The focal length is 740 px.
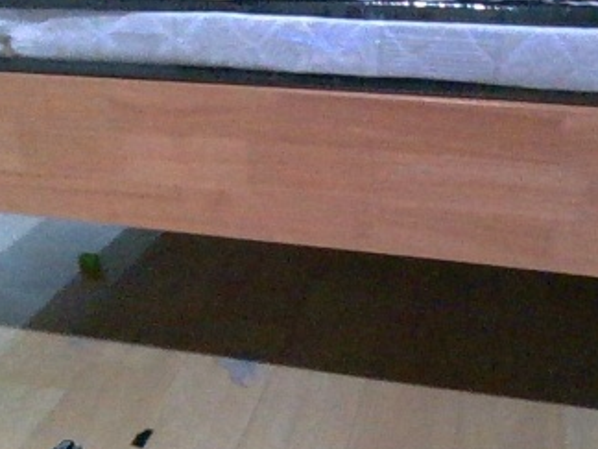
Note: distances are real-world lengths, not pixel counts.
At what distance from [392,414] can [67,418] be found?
420 mm

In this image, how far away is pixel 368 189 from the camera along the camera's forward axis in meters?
0.762

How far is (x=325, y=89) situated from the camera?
2.491 feet

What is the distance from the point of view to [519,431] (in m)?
0.888

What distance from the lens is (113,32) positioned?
0.803m

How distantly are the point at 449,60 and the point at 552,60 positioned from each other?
9.5cm

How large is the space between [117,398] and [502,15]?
0.666 metres

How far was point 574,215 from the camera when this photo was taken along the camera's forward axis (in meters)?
0.715

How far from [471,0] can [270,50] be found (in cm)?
20.1

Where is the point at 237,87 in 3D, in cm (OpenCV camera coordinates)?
(-6.2, -13.6, 76.6)

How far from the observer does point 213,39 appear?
772 mm

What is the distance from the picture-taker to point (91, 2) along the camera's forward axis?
80.3 centimetres

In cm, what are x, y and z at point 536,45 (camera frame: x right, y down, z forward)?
(22.0, -16.5, 69.1)

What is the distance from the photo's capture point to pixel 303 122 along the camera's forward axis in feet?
2.491

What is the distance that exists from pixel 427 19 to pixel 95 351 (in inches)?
26.28

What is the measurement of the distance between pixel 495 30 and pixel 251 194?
295 mm

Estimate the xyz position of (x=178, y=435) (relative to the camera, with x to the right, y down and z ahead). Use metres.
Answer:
(-0.151, 0.263, 0.905)

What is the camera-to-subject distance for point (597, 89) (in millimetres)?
692
